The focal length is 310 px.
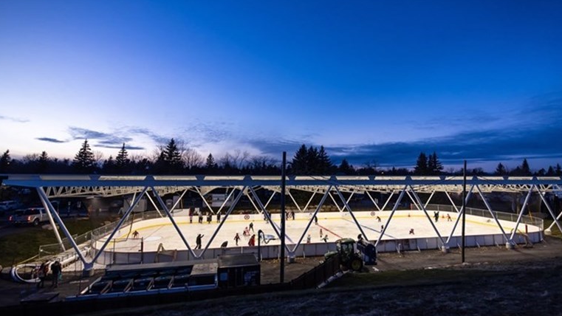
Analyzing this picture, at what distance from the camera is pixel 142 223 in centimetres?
3475

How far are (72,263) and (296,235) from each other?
18.4 metres

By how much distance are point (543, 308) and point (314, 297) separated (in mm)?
7639

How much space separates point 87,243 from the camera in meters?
25.4

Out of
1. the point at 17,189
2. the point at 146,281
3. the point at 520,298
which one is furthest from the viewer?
the point at 17,189

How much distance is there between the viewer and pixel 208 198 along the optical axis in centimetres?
5652

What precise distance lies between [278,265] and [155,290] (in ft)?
32.9

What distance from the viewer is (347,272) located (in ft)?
62.6

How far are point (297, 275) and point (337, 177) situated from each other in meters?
13.1

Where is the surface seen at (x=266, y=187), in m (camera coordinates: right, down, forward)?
(-1.28, 2.79, 28.61)

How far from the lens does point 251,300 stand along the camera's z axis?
12673mm

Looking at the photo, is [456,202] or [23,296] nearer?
[23,296]

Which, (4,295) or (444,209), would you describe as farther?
(444,209)

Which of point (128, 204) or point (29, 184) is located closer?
point (29, 184)

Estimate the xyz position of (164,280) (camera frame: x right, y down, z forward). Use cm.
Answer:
(-550, 582, 1452)

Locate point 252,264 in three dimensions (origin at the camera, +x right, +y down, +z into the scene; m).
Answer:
(-1.47, 5.55, 15.71)

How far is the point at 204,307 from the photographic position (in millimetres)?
11934

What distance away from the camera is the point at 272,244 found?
2772cm

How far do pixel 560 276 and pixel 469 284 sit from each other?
4.04m

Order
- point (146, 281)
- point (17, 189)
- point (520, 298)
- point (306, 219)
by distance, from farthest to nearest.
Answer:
point (17, 189) > point (306, 219) > point (146, 281) > point (520, 298)

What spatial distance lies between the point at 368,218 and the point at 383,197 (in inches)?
1105

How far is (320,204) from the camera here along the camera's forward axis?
2333 cm

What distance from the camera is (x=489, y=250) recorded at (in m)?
25.3
